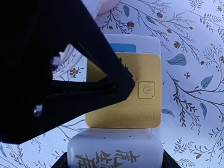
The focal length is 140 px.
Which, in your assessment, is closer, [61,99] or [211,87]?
[61,99]

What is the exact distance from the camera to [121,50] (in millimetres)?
169

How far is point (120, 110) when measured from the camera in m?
0.10

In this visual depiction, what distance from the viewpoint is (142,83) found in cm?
10.7

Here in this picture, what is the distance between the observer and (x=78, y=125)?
0.19 metres

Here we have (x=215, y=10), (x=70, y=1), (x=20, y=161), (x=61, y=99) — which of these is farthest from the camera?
(x=215, y=10)

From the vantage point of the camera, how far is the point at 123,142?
7.2 cm

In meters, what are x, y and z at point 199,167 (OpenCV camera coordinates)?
(0.147, 0.140, 0.183)

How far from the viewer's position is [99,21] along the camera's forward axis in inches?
8.08

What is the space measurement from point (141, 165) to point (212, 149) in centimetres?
20.5

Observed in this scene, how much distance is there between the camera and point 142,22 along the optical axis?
0.20 meters

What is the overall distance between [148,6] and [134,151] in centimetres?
21.8

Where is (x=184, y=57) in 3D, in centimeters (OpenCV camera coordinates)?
(11.1, -4.1, 20.0)

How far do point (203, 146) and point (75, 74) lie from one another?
230mm

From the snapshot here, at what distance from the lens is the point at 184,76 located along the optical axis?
0.20 m

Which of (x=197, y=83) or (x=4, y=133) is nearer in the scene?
(x=4, y=133)

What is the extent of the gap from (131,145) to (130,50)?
123 millimetres

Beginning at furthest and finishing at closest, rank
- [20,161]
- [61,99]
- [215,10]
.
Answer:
[215,10]
[20,161]
[61,99]

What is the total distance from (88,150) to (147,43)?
0.14 m

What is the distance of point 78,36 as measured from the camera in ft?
0.15

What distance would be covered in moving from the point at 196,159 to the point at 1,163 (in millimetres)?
342

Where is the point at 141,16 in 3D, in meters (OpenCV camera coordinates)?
(0.047, -0.106, 0.206)
